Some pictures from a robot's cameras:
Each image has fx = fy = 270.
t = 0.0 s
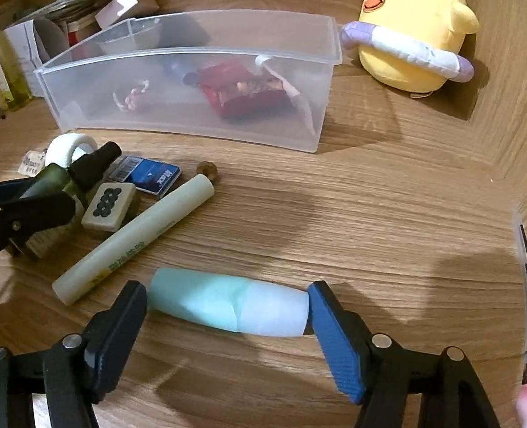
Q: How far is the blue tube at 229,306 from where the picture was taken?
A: 10.6 centimeters
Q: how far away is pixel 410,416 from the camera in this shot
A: 8.9 centimeters
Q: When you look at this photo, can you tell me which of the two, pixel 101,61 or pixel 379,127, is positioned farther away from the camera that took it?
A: pixel 379,127
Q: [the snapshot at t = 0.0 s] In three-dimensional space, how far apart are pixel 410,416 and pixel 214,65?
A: 21.8 centimeters
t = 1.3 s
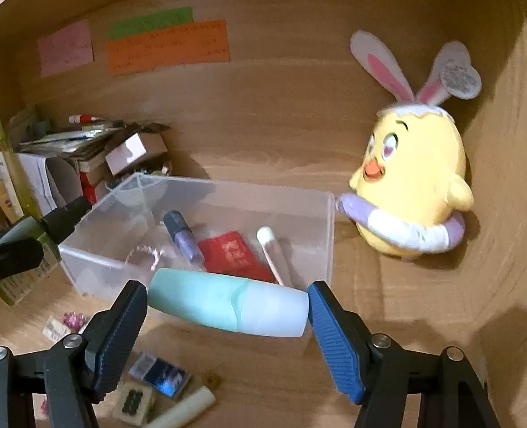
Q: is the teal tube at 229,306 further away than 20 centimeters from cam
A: no
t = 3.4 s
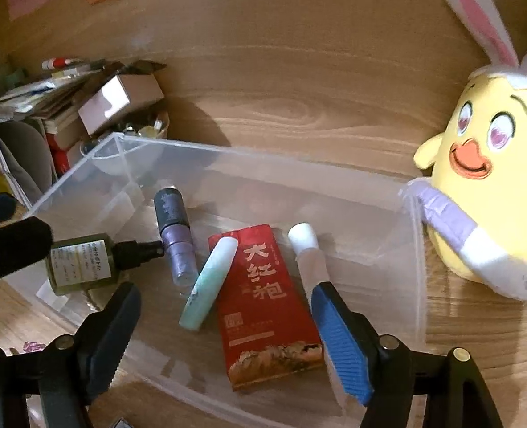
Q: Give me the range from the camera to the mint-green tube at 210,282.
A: 18.4 centimeters
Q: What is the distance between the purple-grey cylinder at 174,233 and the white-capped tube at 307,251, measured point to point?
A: 10.2 centimeters
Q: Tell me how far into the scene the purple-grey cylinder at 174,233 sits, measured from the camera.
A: 20.3 centimeters
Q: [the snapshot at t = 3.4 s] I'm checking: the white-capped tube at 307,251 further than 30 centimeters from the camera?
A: no
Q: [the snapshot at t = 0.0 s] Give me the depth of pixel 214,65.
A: 15.1 centimeters
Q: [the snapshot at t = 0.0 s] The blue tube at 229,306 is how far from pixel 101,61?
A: 18.8 centimeters
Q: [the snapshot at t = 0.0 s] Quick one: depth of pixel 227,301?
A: 10.7 centimeters
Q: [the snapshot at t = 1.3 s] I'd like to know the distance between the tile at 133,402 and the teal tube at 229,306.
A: 13.8 centimeters
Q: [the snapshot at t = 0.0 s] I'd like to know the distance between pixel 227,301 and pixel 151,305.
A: 3.9 centimeters
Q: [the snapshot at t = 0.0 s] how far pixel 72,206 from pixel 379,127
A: 24.1 centimeters
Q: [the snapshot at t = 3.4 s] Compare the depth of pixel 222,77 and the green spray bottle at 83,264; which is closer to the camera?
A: the green spray bottle at 83,264
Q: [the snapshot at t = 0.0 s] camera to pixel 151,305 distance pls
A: 11.5 centimeters
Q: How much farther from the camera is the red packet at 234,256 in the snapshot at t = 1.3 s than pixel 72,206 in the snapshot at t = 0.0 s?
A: 17.9 centimeters
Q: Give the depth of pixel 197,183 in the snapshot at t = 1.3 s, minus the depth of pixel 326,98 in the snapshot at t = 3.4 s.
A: 5.9 centimeters
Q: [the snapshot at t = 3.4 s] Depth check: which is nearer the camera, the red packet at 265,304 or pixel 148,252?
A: the red packet at 265,304
